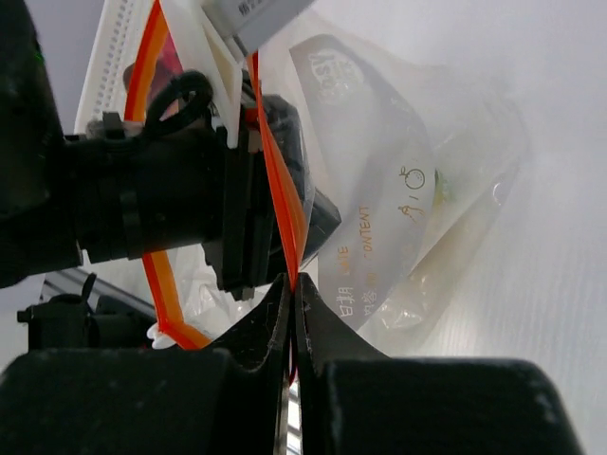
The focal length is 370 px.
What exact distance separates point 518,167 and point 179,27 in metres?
0.25

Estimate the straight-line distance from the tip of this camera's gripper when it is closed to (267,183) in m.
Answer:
0.04

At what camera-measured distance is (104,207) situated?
0.14 metres

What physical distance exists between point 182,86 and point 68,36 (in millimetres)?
684

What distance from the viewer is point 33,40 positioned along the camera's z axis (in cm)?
10.1

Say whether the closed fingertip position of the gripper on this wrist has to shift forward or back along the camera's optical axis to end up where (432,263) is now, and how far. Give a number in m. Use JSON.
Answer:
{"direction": "forward", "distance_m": 0.156}

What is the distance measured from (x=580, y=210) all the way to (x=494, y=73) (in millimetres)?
127

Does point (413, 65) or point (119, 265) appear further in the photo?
point (119, 265)

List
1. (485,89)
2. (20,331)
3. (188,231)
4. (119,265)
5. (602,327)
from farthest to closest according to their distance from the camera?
(119,265), (20,331), (485,89), (602,327), (188,231)

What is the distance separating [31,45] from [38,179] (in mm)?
39

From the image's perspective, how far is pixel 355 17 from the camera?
0.38m

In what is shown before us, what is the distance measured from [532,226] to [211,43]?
251 mm

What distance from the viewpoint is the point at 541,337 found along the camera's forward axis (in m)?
0.26

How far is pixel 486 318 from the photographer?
0.28 meters

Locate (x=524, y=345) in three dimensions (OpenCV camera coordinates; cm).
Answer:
(15.7, 8.2, 26.1)

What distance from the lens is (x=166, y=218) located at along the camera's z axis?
0.15 m

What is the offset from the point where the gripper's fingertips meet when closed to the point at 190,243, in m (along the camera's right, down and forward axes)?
(-0.049, -0.014, 0.024)

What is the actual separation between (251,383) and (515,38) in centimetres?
34.9

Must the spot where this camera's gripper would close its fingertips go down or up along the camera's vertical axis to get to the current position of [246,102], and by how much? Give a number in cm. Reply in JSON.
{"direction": "up", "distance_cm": 6.9}

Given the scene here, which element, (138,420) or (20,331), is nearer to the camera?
(138,420)

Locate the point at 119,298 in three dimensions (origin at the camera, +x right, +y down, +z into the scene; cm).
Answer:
(-26.7, 9.8, 53.5)

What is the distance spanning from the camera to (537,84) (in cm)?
27.8

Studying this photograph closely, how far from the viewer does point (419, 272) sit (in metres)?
0.31

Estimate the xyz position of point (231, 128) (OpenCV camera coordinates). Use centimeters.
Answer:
(-2.7, -3.8, 13.9)

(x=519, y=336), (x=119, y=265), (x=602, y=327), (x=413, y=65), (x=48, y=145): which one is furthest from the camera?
(x=119, y=265)

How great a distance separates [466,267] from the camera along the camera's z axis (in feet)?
0.95

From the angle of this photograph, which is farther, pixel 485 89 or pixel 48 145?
pixel 485 89
